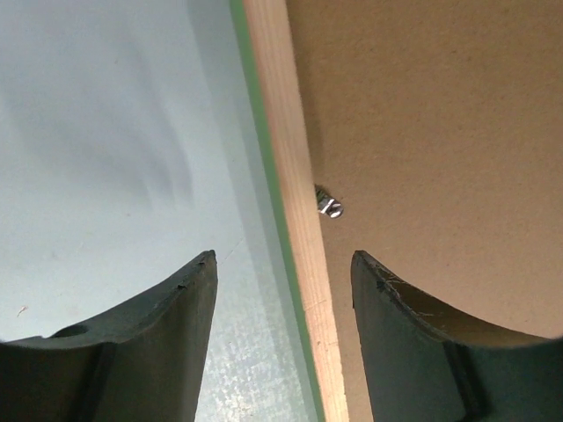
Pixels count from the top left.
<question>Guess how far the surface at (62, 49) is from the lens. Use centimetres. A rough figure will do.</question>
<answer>approx. 13 centimetres</answer>
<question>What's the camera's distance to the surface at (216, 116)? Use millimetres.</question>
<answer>approx. 152 millimetres</answer>
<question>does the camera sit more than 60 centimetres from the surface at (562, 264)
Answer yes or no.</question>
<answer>no</answer>
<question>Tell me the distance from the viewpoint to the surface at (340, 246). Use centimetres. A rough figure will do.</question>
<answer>approx. 19 centimetres</answer>
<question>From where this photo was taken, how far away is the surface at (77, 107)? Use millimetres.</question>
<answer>approx. 134 millimetres</answer>
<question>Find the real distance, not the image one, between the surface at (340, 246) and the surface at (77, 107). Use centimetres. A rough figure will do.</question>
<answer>approx. 12 centimetres</answer>
